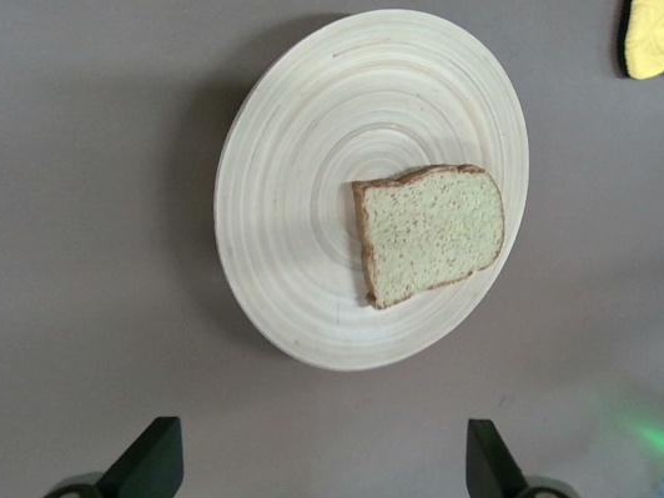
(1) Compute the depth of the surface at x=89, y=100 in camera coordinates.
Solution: 32.2 centimetres
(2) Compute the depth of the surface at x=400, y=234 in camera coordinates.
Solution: 42.7 centimetres
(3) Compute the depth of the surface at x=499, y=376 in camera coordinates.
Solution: 60.7 centimetres
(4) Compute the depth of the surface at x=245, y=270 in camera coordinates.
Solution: 36.6 centimetres
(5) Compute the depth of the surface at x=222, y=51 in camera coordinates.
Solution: 35.2 centimetres
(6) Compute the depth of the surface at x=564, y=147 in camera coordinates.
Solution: 53.3 centimetres
